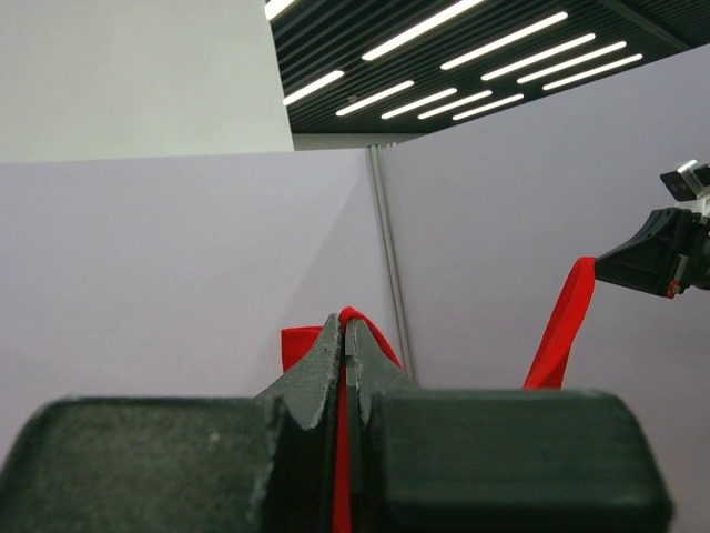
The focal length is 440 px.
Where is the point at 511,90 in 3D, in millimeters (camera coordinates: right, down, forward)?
(1740, -1989, 4829)

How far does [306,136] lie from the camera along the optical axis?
5.513 metres

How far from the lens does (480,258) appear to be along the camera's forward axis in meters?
1.061

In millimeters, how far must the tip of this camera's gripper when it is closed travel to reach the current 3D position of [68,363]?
753

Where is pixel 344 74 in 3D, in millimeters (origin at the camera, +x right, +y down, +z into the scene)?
(-108, -1795, 4019)

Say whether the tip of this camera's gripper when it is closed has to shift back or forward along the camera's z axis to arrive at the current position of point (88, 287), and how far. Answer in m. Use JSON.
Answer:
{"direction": "forward", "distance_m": 0.592}

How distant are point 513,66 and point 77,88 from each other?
430.2cm

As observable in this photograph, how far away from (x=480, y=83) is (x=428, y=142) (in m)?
4.081

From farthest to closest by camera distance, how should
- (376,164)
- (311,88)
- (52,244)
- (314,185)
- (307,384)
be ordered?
(311,88), (376,164), (314,185), (52,244), (307,384)

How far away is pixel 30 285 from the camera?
0.686 meters

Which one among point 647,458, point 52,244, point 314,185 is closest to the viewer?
point 647,458

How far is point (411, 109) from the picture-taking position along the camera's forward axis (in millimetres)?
5172

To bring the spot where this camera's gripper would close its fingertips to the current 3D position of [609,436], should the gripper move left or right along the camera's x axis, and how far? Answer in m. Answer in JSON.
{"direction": "right", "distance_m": 0.022}

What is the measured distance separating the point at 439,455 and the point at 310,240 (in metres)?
1.048

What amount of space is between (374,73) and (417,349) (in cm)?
350.1

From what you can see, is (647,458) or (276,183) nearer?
(647,458)

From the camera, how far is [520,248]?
3.231 ft

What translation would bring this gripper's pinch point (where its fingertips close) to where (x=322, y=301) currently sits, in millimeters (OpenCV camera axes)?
(-81, 63, 935)

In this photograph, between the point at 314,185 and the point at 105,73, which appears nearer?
the point at 105,73

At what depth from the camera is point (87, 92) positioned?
2.735 ft

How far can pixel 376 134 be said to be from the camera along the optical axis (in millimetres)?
6068

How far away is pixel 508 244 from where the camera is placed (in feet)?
3.299

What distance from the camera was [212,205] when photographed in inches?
35.56

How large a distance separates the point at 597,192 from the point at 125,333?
3.057 ft

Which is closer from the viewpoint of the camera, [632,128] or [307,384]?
[307,384]

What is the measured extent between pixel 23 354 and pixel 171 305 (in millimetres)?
239

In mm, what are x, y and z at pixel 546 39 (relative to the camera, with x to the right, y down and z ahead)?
(1730, -2084, 3918)
